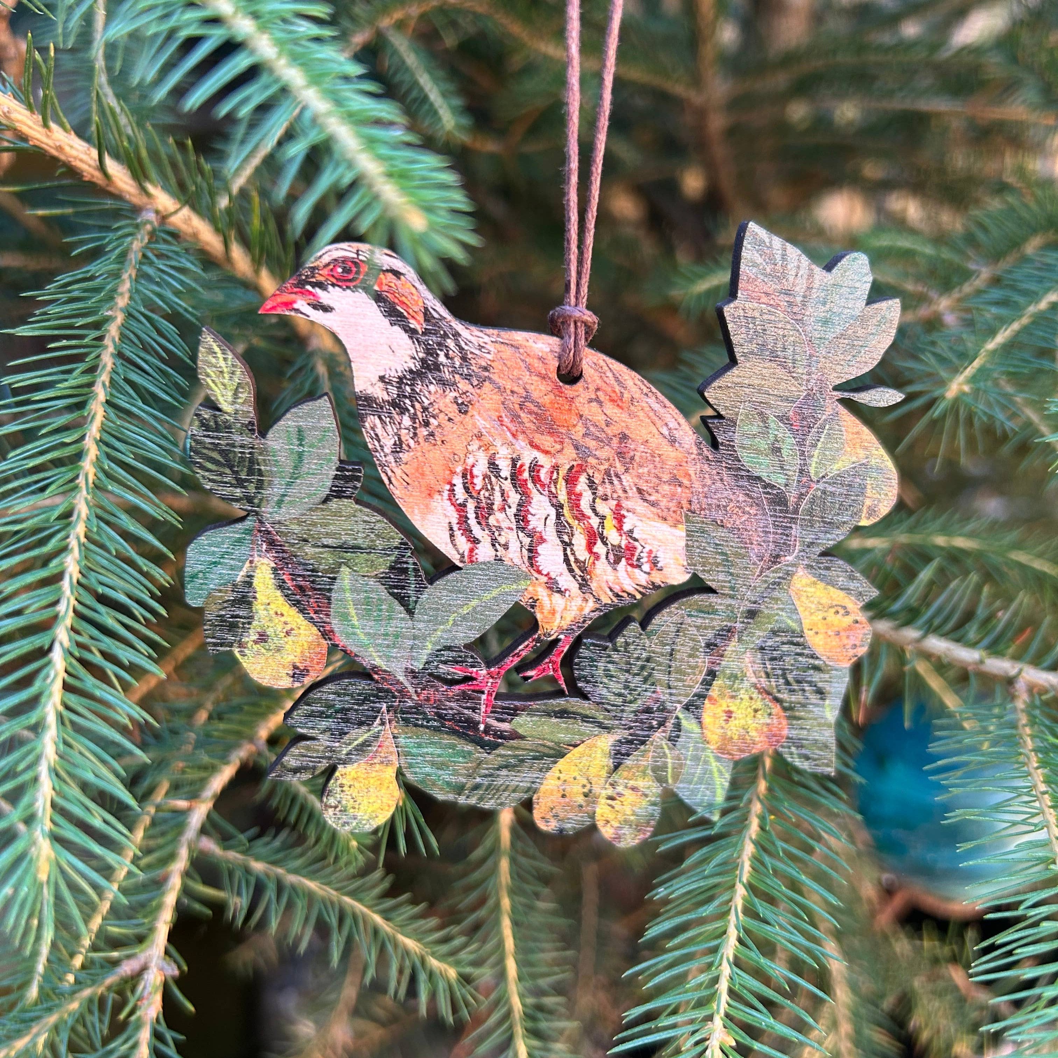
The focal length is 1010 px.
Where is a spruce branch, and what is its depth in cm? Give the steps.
Pixel: (69, 597)
Edges: (27, 999), (148, 211)
Apparent size = sqrt((148 - 27)^2 + (999 - 211)^2) = 797 px
Actual size ≈ 11.0 cm
Depth = focal length * actual size / apparent size = 1010 * 11.0 / 797 = 13.9 cm
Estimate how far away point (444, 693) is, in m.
0.164
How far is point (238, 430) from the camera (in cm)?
15.6
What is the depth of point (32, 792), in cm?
12.9
